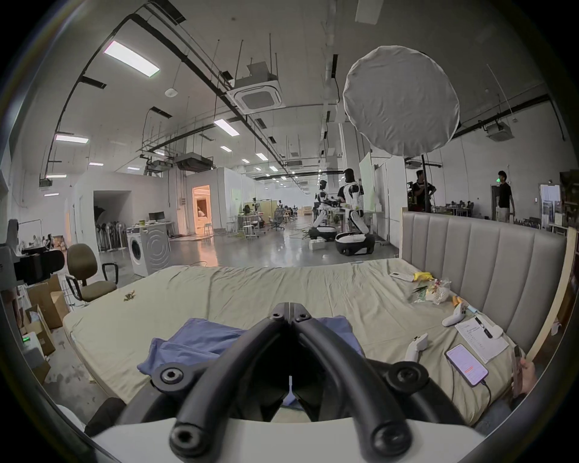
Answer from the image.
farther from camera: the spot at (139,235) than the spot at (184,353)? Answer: Yes
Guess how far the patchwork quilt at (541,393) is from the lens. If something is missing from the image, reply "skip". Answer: skip
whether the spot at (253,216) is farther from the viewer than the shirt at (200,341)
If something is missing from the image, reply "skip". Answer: Yes
